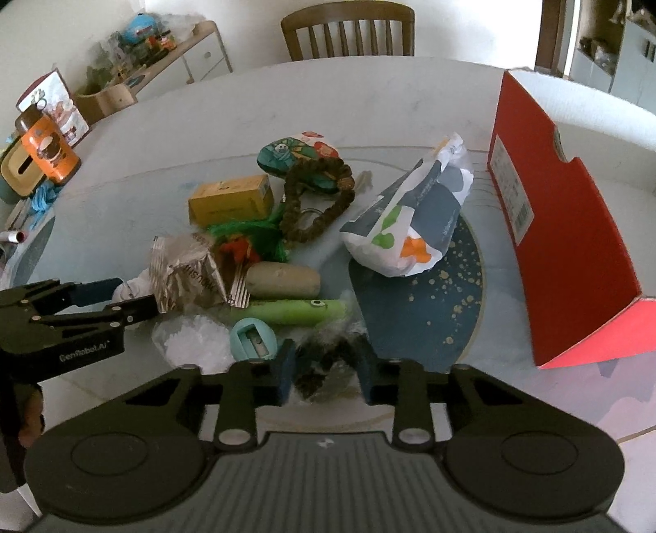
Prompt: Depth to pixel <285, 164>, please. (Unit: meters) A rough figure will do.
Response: That's 0.24m.

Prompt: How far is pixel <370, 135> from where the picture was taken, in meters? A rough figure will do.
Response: Pixel <370, 135> sits about 0.31m away.

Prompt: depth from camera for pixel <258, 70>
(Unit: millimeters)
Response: 481mm.

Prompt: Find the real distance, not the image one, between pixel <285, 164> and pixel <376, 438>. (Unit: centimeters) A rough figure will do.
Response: I'd say 23cm.

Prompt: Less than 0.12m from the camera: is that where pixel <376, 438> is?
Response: Yep.

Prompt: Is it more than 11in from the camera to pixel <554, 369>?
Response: Nope.

